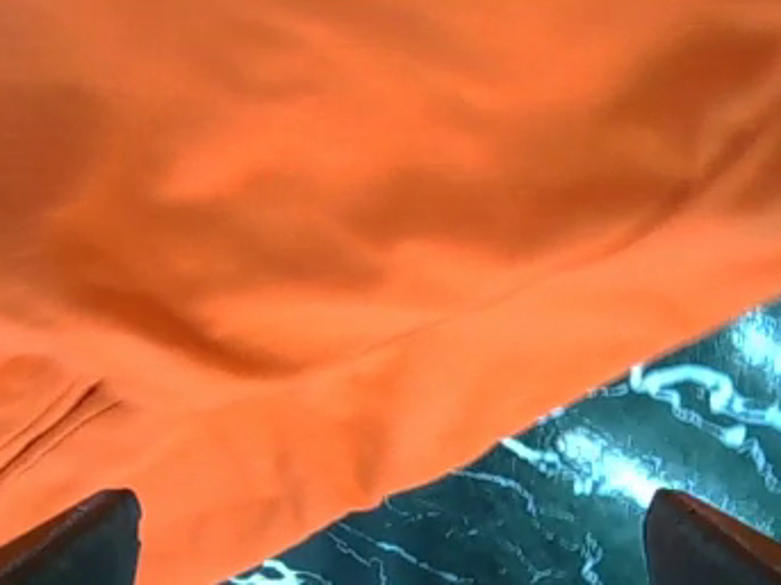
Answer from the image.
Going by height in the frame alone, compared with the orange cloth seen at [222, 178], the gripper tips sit lower.
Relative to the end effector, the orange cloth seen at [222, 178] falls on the left.
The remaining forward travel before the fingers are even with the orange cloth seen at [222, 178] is 9.6 cm.
